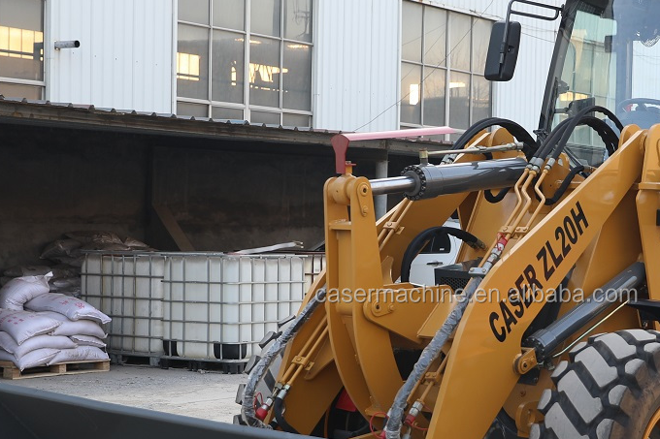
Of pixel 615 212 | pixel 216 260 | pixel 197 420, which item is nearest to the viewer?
pixel 197 420

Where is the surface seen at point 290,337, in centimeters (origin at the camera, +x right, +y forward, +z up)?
(-18, 589, -55)

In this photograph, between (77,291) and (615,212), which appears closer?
(615,212)

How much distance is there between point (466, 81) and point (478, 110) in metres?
0.72

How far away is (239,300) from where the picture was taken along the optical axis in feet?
45.2

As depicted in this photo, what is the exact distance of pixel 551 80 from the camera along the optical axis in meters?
7.00

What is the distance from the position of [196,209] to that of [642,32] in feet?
43.0

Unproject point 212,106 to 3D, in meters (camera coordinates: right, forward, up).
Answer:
(-1.61, 17.99, 1.56)

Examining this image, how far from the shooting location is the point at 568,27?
275 inches

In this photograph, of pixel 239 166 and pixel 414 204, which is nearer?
pixel 414 204

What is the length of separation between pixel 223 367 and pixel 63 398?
28.6ft

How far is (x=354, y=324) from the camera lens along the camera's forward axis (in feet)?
17.7

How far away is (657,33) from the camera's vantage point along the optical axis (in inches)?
261

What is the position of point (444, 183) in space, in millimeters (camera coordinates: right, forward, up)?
(514, 5720, 162)

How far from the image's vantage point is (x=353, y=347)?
5560mm

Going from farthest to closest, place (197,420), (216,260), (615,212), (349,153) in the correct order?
(349,153) → (216,260) → (615,212) → (197,420)

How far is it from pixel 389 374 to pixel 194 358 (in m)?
8.59

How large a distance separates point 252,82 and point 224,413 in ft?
26.8

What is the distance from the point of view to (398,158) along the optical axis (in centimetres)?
1991

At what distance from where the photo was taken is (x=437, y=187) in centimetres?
570

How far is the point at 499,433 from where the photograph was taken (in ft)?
18.9

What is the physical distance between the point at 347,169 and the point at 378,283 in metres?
0.59
